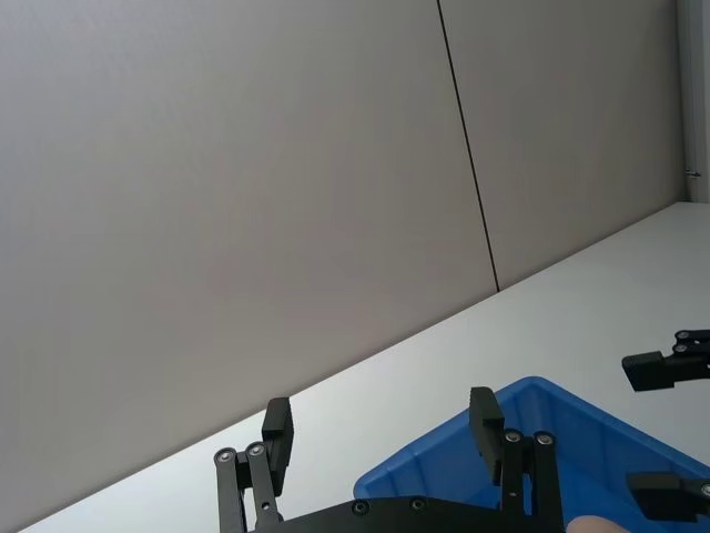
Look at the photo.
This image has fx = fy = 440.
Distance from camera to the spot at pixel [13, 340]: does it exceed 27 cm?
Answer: yes
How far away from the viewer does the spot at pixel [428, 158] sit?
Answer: 59.8 cm
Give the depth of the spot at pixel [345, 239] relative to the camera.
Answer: 57.2 cm
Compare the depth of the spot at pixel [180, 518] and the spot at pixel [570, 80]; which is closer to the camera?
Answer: the spot at pixel [180, 518]
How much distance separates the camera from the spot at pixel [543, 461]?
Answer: 14.8 cm
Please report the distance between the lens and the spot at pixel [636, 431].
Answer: 28.2 cm
